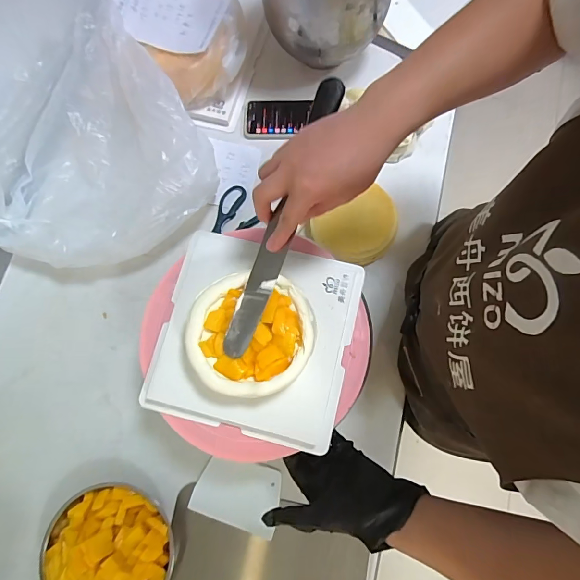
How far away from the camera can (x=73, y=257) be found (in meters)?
0.58

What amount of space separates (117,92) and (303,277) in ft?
1.55

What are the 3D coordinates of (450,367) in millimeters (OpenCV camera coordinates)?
(154, 74, 355)

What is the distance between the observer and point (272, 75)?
74.9cm

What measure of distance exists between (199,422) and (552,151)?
1.475 ft

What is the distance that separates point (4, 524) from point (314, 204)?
0.70 metres

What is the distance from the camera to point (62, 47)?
64.8 cm

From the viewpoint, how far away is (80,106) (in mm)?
629

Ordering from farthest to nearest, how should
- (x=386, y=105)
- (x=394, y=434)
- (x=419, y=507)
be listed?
(x=394, y=434), (x=419, y=507), (x=386, y=105)

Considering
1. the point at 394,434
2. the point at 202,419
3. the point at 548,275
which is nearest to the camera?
the point at 548,275

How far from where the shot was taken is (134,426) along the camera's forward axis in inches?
23.29

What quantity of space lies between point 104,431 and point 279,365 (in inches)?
14.64

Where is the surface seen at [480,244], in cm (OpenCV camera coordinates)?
(17.6, -4.2, 33.8)

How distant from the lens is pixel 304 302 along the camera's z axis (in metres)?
0.41

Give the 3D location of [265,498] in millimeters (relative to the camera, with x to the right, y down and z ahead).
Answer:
(-38, 314, 566)

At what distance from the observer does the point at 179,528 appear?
0.58 m

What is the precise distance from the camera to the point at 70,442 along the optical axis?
0.60 meters

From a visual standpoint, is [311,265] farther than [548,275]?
Yes

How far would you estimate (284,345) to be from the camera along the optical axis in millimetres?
409

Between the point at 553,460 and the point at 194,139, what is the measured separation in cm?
59.0

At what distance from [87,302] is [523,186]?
64.5 cm

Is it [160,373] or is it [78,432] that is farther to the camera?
[78,432]
